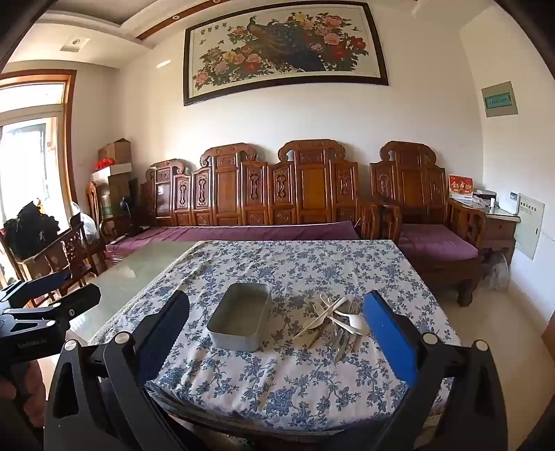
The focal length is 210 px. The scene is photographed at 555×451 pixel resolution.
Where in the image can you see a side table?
(499, 222)

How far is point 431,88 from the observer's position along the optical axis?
1.159 metres

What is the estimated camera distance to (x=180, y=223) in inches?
73.91

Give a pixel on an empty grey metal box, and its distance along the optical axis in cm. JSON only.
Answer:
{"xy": [239, 319], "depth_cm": 53.5}

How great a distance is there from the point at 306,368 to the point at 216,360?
0.646 feet

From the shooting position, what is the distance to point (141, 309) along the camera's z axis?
1.848 feet

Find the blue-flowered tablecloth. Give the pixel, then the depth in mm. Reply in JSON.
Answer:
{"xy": [277, 388], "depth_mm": 332}

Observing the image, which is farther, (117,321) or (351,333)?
(117,321)

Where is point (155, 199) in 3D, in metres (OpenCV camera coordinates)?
(-1.236, -0.354, 1.924)

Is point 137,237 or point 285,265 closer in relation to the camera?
point 285,265

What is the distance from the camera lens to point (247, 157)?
1676 millimetres

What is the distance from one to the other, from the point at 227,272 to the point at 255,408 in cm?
54.4

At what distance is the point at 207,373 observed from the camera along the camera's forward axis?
36.5cm

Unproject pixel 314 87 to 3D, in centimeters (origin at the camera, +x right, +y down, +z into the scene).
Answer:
(31.2, -119.1, 141.8)

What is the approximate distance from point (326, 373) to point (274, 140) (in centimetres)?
165.7

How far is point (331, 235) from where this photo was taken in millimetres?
1352

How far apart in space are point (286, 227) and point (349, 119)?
1.002m

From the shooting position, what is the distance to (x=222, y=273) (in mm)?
782

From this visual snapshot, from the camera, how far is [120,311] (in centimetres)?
54.2

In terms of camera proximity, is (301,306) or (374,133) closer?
(301,306)
